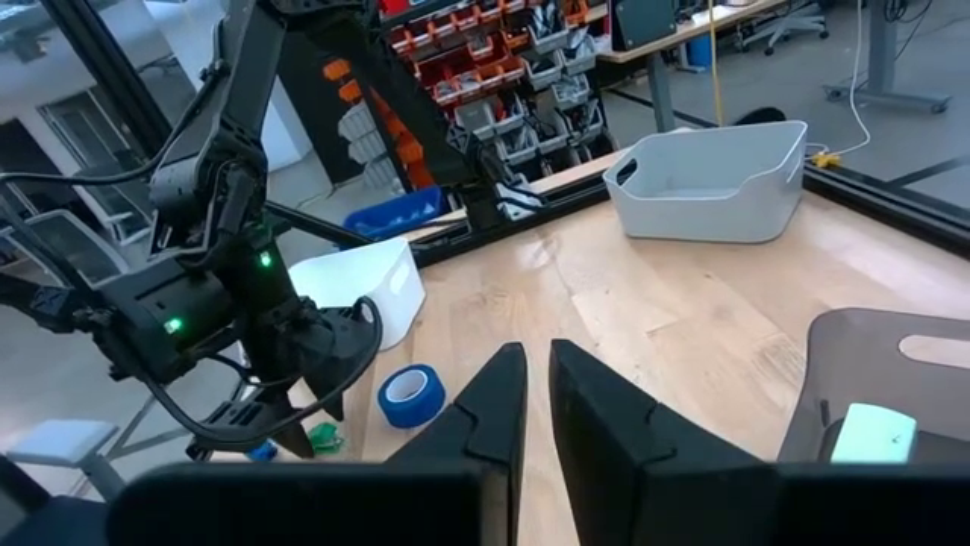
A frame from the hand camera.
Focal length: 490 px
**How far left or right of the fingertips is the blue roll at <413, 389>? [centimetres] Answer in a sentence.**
To line the gripper up with the blue roll at <413, 389>, it needs to move 8.3 centimeters left.

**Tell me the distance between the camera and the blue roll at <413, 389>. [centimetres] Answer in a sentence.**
By my estimate, the blue roll at <413, 389> is 47.1 centimeters from the camera.

